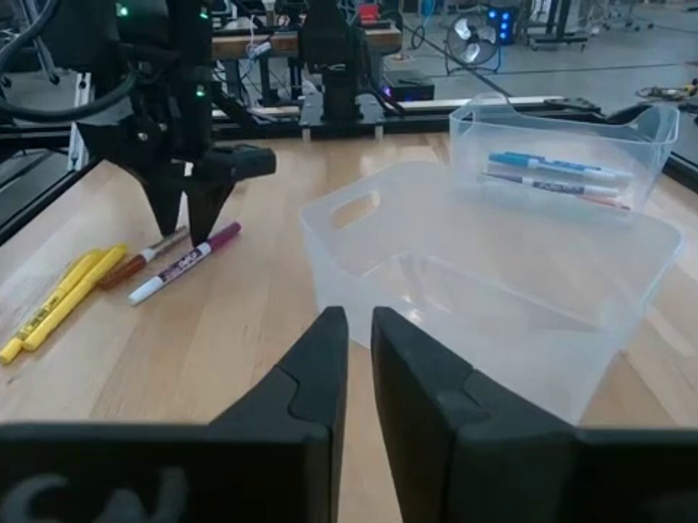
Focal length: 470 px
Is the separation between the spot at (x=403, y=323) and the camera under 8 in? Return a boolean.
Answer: true
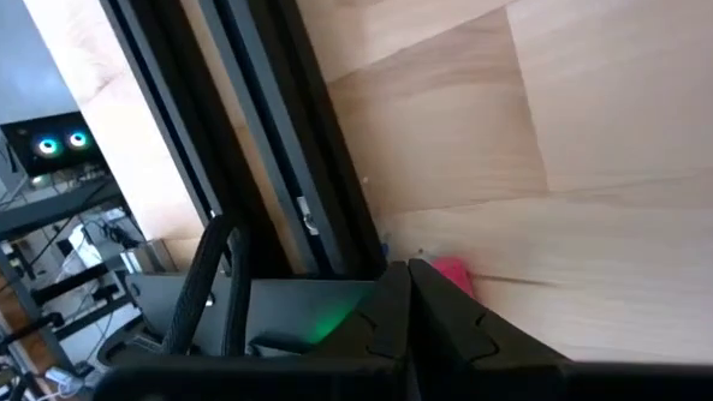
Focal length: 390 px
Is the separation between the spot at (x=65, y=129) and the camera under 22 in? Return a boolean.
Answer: false
